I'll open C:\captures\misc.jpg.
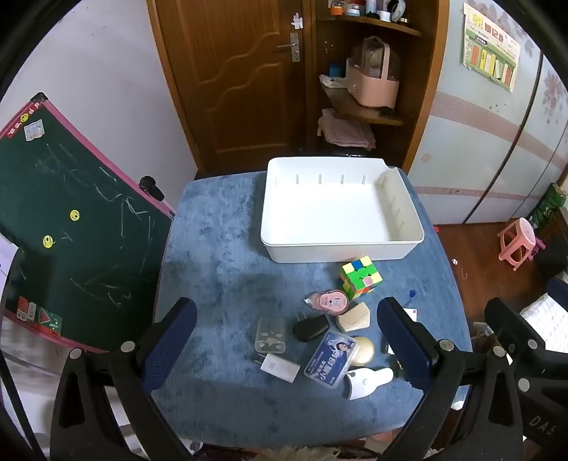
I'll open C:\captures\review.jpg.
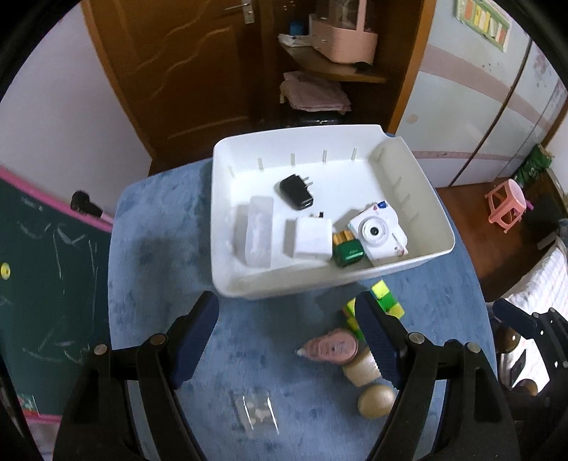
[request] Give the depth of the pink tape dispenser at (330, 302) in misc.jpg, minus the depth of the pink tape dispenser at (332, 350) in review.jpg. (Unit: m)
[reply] 0.126 m
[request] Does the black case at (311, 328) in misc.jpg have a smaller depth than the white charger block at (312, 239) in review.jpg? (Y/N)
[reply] N
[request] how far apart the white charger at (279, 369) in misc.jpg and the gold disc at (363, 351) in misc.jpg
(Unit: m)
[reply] 0.142 m
